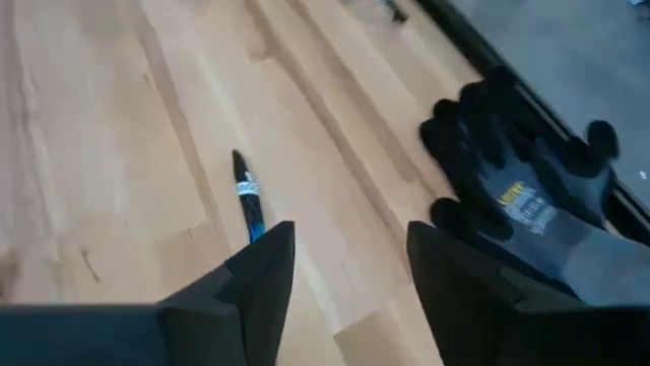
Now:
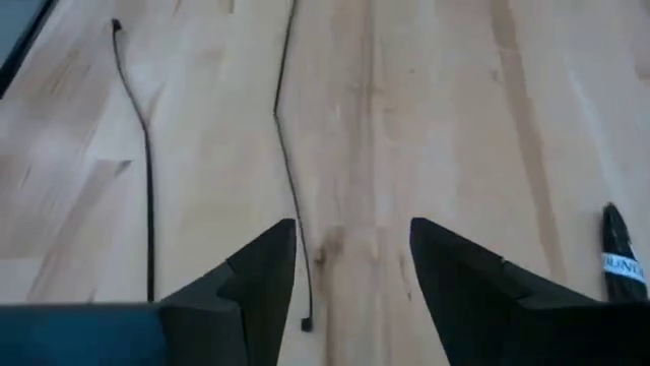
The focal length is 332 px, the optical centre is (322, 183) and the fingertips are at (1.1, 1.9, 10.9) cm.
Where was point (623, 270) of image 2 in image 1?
[243, 191]
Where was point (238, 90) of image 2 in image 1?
out of view
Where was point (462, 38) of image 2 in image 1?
[112, 52]
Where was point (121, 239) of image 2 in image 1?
out of view
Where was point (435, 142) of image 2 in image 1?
[99, 143]
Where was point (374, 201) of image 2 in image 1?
[48, 213]
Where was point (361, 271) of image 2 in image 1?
[44, 279]
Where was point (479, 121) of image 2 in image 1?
[136, 116]
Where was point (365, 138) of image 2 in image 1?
[28, 162]
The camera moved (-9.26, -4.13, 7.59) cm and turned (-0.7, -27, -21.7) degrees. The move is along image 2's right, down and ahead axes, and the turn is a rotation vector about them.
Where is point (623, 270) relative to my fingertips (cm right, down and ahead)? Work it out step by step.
Match in image 1: (243, 191)
Lens distortion: small
With the camera's turn undone = (243, 191) rotated by (0.7, 27, 21.7) degrees = (402, 187)
Disparity in x = 402 - 623 = -221 px
Pixels from centre = 402 - 322 = 80 px
Depth = (focal length * move right - pixels from centre * move ahead) / disparity = (332 * (-9.26) - 80 * 7.59) / (-221) = (-3074.32 - 607.2) / (-221) = -3681.52 / (-221) = 16.7 cm
Right of the camera ≈ 15.3 cm
Down from the camera ≈ 4.5 cm
From the fingertips = (right, down, depth) - fingertips = (15.3, 4.5, 16.7) - (1.1, 1.9, 10.9) = (14.2, 2.6, 5.8) cm
Between the fingers? no
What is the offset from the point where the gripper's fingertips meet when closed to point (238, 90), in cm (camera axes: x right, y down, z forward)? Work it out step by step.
Match in image 1: out of view, so can't triangulate
Depth ≈ 25.4 cm
Right of the camera = (x - centre x) * depth / focal length = (238 - 322) * 25.4 / 332 = -6.4 cm
Down from the camera = (y - centre y) * depth / focal length = (90 - 183) * 25.4 / 332 = -7.1 cm
From the fingertips = (right, down, depth) - fingertips = (-6.4, -7.1, 25.4) - (1.1, 1.9, 10.9) = (-7.5, -9.0, 14.5) cm
Between the fingers? no
